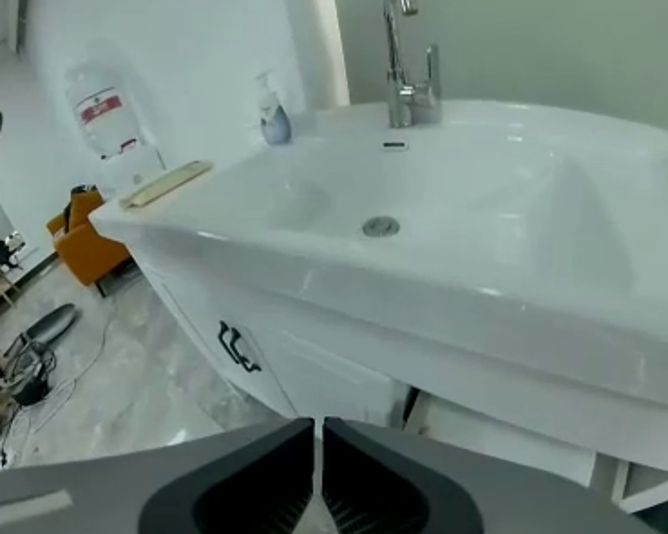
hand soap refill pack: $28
What depth does the camera see the spot at <207, 371> at? Reply in plain English. Maybe 1.038m.
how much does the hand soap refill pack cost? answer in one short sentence the hand soap refill pack costs $28.
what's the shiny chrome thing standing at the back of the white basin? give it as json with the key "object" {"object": "faucet"}
How far off is the spot at <382, 62> from the black handle at pixel <229, 344>? Reply in plain English. That's roughly 0.750m.
Need depth of the spot at <509, 290> from the camera. Reply in plain English. Estimated at 0.129m.
Which one is less deep in the scene, the black handle at pixel <229, 344> or the spot at <131, 178>? Reply in plain English. Going with the black handle at pixel <229, 344>.
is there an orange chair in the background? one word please yes
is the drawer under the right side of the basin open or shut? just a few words it's open
